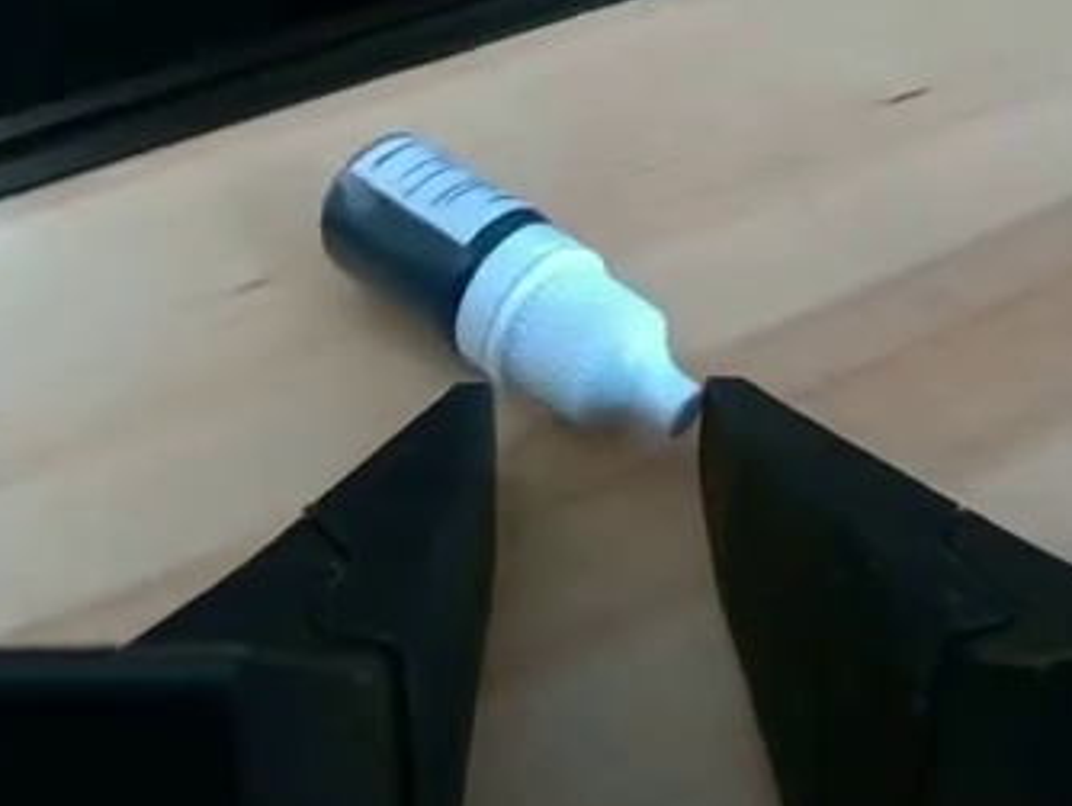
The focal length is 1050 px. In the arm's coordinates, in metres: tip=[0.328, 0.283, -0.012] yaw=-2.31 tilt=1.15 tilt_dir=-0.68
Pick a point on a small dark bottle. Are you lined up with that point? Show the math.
Small dark bottle: at (499, 284)
Going straight down, the gripper lands at: (622, 443)
Offset right in the image ≈ -0.011 m
Offset up in the image ≈ 0.009 m
Image right, in the arm's axes = (cos(yaw), sin(yaw)) = (cos(-2.31), sin(-2.31)) = (-0.674, -0.739)
Image up, in the arm's axes = (-sin(yaw), cos(yaw)) = (0.739, -0.674)
Move = offset right * image right + offset up * image up = -0.011 * (-0.674, -0.739) + 0.009 * (0.739, -0.674) = (0.014, 0.002) m
Goal = tip + move = (0.328, 0.283) + (0.014, 0.002) = (0.342, 0.285) m
Distance to move = sqrt(0.014^2 + 0.002^2) = 0.014 m
Lined up (within 0.02 m)? 0.014 < 0.02, so yes
